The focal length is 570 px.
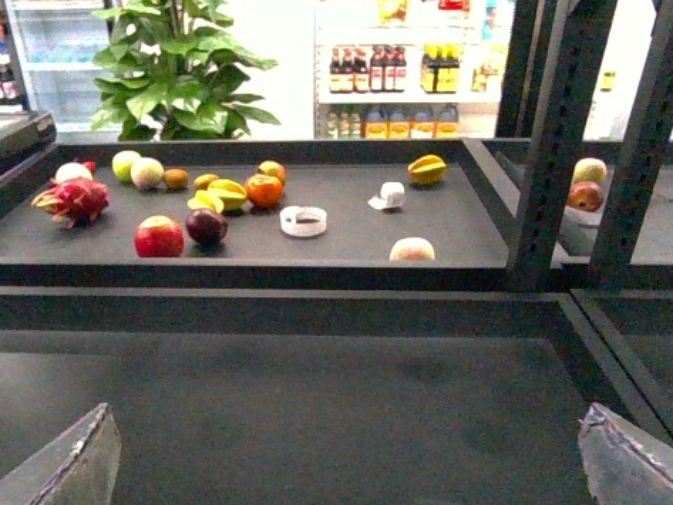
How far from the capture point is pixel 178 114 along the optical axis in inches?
87.73

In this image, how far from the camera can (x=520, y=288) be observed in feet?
2.918

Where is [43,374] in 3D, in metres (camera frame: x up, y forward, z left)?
(-0.175, 0.769, 0.419)

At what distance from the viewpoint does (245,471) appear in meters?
0.630

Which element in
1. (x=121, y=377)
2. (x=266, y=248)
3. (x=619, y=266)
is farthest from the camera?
(x=266, y=248)

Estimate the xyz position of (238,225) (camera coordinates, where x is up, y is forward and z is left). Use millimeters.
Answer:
(58, 1224, 213)

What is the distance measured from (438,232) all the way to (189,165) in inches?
29.77

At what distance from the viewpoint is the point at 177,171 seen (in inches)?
56.82

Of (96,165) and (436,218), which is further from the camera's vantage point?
(96,165)

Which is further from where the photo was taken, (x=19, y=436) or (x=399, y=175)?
(x=399, y=175)

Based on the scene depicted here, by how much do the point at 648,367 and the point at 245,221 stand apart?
79.8 centimetres

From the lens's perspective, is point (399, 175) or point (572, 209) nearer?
point (572, 209)

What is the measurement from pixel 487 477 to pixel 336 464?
0.169 m

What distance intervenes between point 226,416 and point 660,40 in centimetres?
71.7

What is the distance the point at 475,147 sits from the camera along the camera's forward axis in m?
1.503

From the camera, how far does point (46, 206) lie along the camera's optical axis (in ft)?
3.907

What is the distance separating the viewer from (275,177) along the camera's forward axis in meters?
1.359

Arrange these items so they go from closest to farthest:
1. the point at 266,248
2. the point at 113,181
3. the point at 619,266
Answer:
the point at 619,266 < the point at 266,248 < the point at 113,181

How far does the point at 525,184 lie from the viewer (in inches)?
32.72

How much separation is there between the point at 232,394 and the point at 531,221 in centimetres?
48.9

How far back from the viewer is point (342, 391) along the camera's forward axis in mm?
751

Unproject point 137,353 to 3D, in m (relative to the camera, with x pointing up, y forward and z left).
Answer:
(-0.151, 0.820, 0.298)

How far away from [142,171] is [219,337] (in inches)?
28.17
